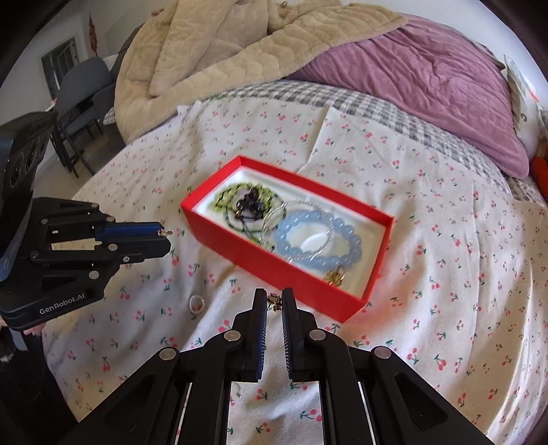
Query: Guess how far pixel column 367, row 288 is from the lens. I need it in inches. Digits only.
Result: 5.6
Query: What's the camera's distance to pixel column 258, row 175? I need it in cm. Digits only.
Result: 22.1
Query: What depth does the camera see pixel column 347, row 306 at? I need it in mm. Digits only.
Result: 142
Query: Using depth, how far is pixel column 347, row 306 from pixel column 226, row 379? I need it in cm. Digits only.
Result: 10.6
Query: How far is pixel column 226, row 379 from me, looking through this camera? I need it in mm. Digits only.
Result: 61
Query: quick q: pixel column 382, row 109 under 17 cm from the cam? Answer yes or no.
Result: No.
